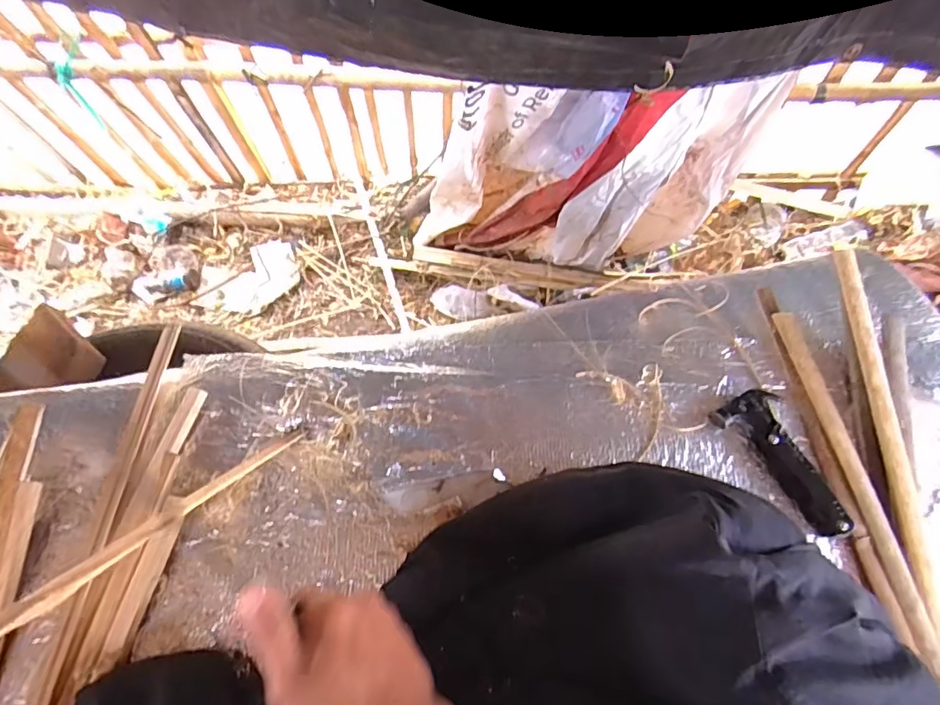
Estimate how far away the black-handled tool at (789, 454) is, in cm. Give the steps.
Edges: (730, 399), (852, 530)
Real span parallel to the image plane ≈ 18.1 cm
Span in pixels = √((852 − 730)² + (530 − 399)²) = 179 px
Focal length ≈ 530 px
Depth = focal length × real span / span in pixels = 530 × 18.1 / 179 = 53.6 cm
